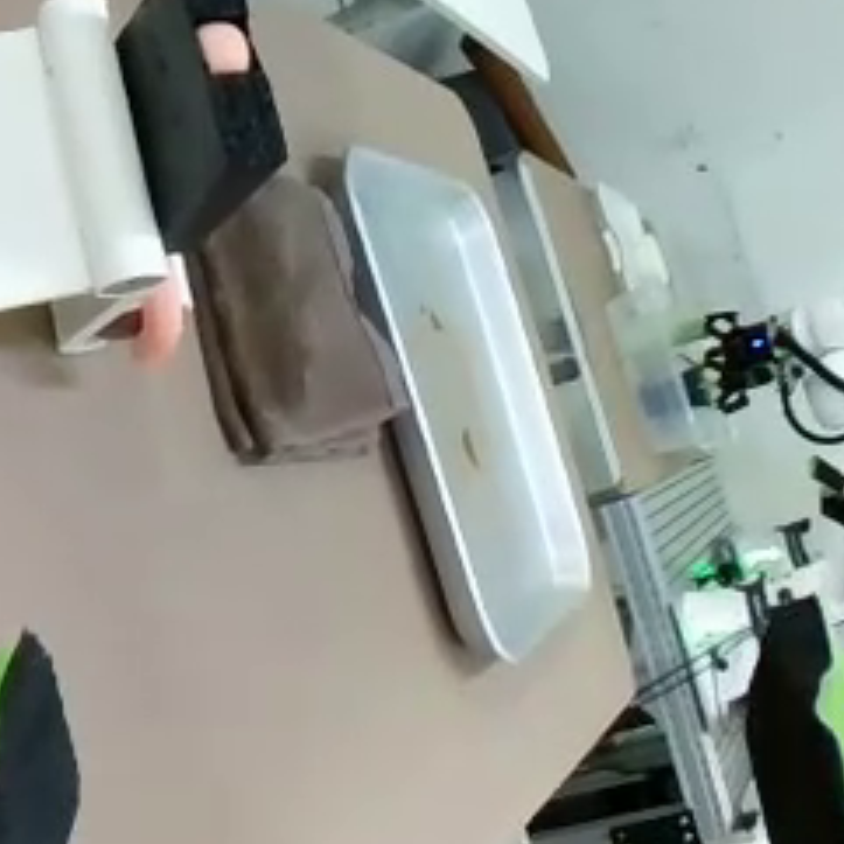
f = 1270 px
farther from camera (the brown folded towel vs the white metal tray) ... the white metal tray
